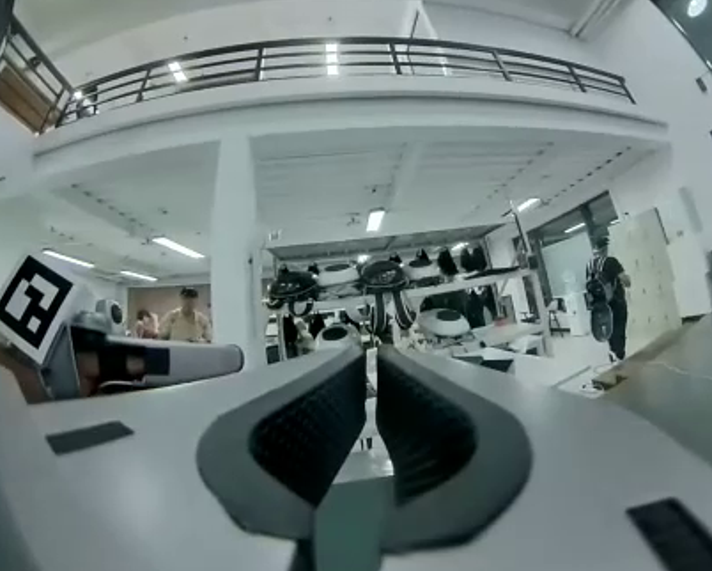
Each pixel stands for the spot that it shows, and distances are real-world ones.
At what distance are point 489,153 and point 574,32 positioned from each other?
3.15 meters

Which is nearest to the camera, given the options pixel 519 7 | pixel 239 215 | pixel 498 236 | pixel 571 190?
pixel 239 215

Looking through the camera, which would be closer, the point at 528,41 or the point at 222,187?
the point at 222,187

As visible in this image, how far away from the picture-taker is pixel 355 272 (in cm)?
177.9

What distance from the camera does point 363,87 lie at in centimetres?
162.7

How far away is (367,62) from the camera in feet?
6.51

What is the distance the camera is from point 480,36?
2274 millimetres

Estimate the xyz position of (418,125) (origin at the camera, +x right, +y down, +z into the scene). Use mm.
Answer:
(470, -1185, 1729)

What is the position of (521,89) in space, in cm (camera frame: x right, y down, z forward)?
(148.1, -166.2, 169.7)

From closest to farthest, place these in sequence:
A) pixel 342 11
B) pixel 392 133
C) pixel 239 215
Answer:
pixel 239 215 < pixel 392 133 < pixel 342 11

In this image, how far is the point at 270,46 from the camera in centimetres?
192.3

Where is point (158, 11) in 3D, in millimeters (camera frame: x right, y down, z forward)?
(-2769, -3355, 1914)

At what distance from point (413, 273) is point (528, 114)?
5.917 ft

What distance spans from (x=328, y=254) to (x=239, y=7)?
3691 mm

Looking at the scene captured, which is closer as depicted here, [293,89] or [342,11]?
[293,89]

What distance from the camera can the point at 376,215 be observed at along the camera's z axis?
11.073 feet

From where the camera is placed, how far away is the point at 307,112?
1.69 metres

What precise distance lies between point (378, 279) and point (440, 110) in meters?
1.41

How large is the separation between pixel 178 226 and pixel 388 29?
4.84 meters

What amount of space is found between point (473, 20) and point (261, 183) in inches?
142.71

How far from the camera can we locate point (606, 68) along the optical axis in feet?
7.54

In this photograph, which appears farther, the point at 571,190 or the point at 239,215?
the point at 571,190

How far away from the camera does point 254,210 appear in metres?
1.80
